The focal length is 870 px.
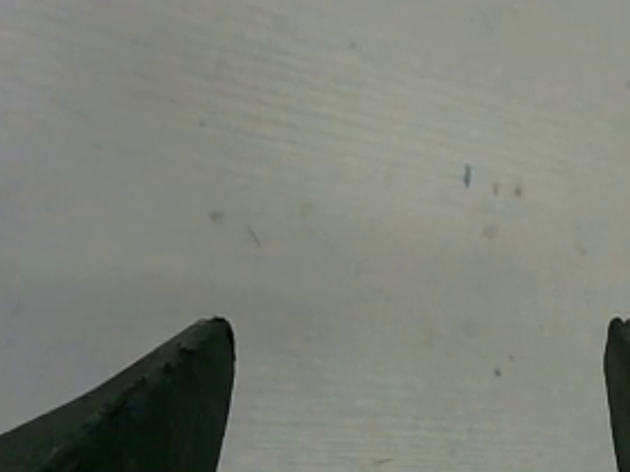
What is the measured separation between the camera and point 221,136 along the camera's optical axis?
0.835 feet

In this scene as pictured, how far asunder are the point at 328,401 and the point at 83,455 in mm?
176

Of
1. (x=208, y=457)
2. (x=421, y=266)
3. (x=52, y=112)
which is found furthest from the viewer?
(x=421, y=266)

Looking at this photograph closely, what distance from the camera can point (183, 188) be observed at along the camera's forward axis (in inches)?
9.98

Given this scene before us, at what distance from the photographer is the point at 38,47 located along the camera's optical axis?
24.3 centimetres

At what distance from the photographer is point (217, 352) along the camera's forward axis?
0.140m

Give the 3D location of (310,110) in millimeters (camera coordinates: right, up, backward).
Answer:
(-1, 37, -259)

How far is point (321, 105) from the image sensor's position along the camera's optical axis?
0.260 metres

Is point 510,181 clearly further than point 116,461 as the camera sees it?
Yes

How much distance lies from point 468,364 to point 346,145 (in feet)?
0.260

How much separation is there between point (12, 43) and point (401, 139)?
10.9 centimetres

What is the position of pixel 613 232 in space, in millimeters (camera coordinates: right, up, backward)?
(101, 1, -282)

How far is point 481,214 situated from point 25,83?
5.33 inches

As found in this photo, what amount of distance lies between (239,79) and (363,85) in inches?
1.44

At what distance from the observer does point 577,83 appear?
0.276 m

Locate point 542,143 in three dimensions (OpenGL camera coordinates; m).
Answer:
(0.074, 0.030, -0.275)

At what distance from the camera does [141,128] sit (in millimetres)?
250

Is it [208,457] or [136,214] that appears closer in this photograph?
[208,457]

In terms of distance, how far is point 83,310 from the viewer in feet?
0.823

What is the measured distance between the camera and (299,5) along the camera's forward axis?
0.256 metres

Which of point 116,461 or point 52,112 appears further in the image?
point 52,112

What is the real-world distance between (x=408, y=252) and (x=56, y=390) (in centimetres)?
10.5

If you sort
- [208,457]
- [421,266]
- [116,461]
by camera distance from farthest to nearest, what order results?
[421,266], [208,457], [116,461]
